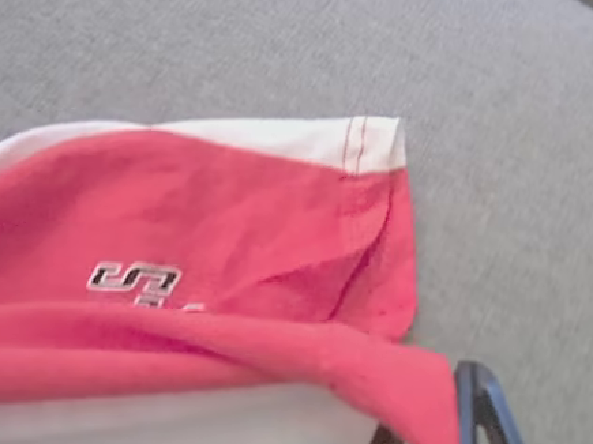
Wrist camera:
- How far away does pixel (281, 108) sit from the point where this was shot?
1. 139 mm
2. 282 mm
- 2
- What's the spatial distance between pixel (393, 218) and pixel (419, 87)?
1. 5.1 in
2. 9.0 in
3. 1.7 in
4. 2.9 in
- 4
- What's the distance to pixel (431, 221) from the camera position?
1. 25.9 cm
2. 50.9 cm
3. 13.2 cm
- 1
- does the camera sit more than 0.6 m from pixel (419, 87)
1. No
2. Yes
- 1
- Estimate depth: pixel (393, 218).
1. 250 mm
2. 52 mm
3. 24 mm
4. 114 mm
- 1
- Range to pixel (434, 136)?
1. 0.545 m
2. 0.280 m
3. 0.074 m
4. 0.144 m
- 2
